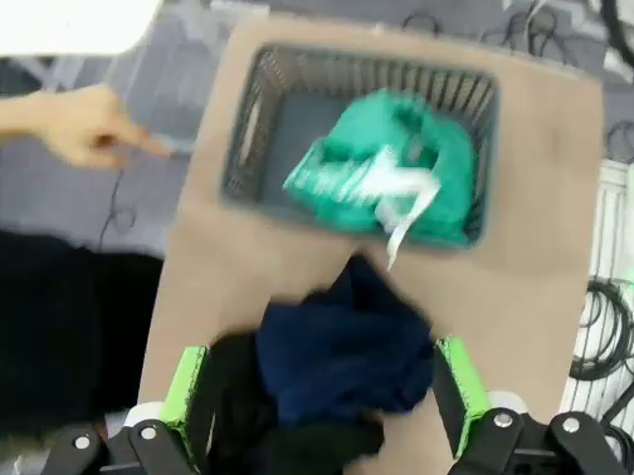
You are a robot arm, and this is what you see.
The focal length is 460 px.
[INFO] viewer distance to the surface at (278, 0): 1.688 m
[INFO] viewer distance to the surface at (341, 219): 0.486 m
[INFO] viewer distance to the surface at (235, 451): 0.518 m
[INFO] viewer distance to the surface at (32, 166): 1.782 m
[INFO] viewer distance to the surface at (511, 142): 0.597 m
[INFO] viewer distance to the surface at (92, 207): 1.696 m
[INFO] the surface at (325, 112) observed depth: 0.637 m
